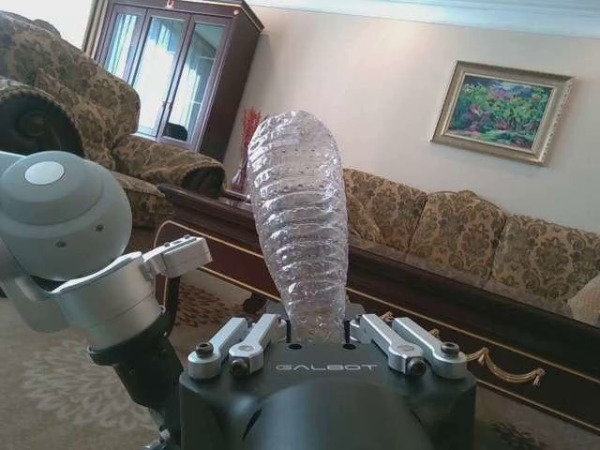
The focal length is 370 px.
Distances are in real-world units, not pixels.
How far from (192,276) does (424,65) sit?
2448 millimetres

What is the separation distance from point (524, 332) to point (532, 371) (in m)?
0.09

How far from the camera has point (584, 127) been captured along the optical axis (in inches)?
100.98

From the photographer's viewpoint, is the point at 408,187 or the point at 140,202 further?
the point at 408,187

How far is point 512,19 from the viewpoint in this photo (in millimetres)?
2756

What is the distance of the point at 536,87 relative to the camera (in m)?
2.67

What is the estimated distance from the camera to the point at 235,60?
129.09 inches

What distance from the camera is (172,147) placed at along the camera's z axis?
80.58 inches

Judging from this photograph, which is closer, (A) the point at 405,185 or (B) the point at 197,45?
(A) the point at 405,185

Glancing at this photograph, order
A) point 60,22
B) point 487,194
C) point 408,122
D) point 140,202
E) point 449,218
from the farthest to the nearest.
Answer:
1. point 60,22
2. point 408,122
3. point 487,194
4. point 449,218
5. point 140,202

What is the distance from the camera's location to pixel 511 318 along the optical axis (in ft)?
2.58

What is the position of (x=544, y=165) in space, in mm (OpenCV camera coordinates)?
(1805, -451, 2639)

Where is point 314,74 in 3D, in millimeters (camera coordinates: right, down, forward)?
(171, -1380, 3297)

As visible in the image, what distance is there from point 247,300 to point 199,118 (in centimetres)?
200.5

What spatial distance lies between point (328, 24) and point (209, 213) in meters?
2.90

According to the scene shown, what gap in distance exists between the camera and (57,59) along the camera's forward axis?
1703 mm

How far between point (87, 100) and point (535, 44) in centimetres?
304.5

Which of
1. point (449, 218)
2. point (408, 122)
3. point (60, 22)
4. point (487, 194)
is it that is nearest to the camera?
point (449, 218)

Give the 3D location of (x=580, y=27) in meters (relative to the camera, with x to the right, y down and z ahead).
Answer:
(2.036, -1.428, 2.604)

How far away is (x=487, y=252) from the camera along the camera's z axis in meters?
2.44

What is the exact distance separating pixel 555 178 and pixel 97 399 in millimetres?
3012

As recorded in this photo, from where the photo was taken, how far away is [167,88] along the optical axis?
10.915ft

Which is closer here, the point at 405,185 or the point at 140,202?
the point at 140,202
